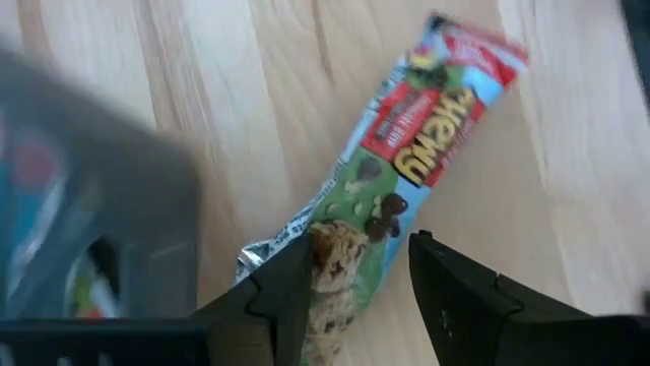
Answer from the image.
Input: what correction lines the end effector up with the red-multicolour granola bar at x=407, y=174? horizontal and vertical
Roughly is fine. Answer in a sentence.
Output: I'd say 2 centimeters right and 2 centimeters up.
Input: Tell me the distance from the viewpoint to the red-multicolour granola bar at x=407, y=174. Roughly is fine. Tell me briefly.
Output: 11 centimeters.
